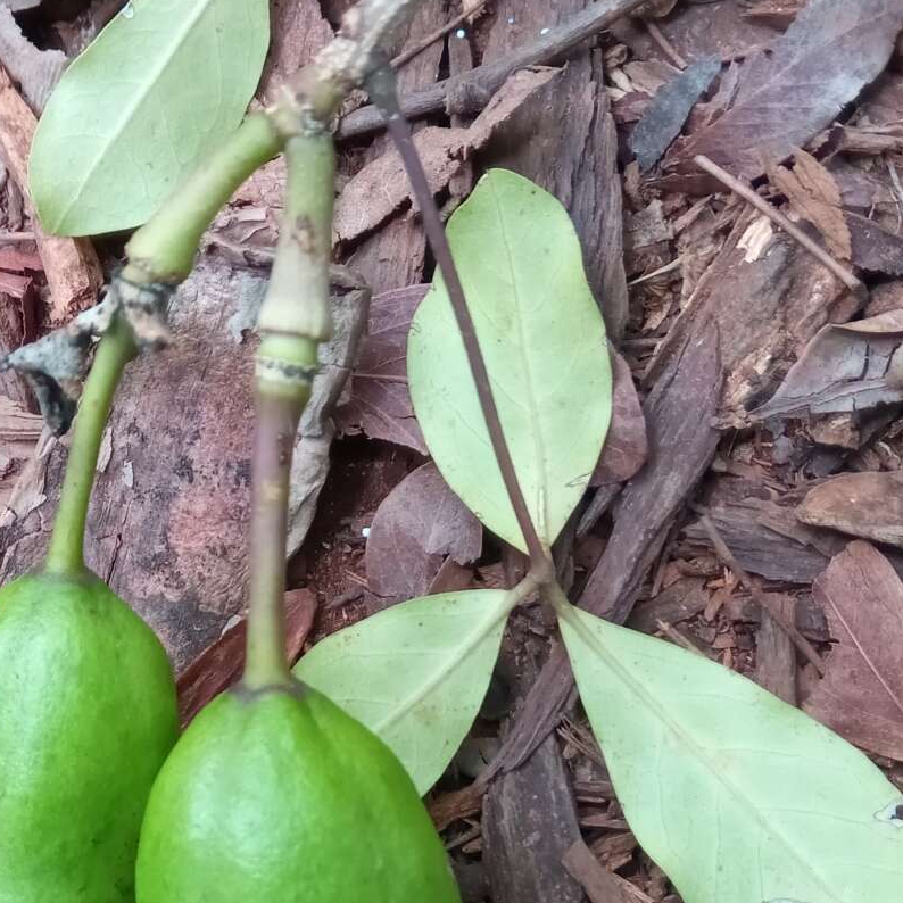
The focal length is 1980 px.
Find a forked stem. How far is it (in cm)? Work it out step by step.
Position in the image: (284, 386)
Endpoints: (256, 689), (313, 125)
Size in the image = √((313 − 256)² + (689 − 125)²) = 567 px
True size ≈ 7.1 cm
Depth = focal length × true size ÷ size in the image = 1980 × 7.1 ÷ 567 = 24.8 cm
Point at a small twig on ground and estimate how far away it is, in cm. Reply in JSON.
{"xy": [573, 27], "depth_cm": 28.9}
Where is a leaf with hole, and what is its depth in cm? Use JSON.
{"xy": [773, 819], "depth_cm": 26.3}
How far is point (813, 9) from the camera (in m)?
0.284
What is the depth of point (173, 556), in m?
0.297
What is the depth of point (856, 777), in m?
0.263
